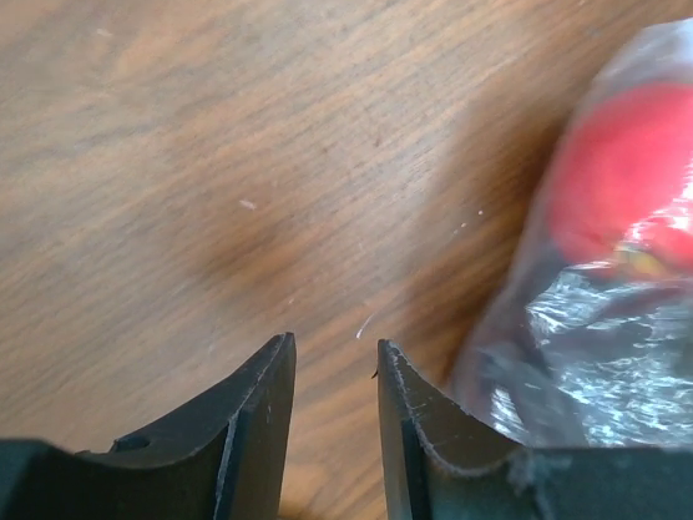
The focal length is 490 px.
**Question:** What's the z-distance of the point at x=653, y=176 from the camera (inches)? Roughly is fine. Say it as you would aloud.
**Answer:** seven inches

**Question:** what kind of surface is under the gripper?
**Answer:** A brown wood-grain surface with a few small light specks on it.

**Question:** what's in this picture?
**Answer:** Two dark gripper fingers over a brown wood-grain surface, with a clear plastic bag holding something red at the right edge.

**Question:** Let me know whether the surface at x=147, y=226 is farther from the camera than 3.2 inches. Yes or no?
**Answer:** yes

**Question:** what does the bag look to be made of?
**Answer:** clear, shiny plastic

